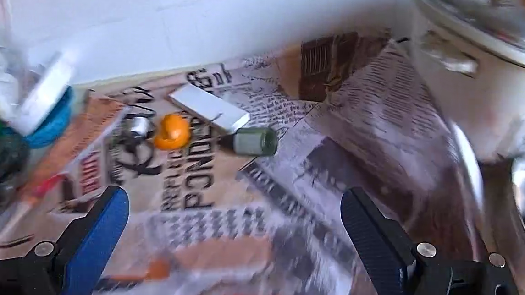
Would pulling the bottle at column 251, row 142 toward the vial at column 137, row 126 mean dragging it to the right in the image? No.
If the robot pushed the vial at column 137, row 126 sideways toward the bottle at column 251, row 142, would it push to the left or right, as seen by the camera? Right.
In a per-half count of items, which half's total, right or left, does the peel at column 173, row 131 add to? Left.
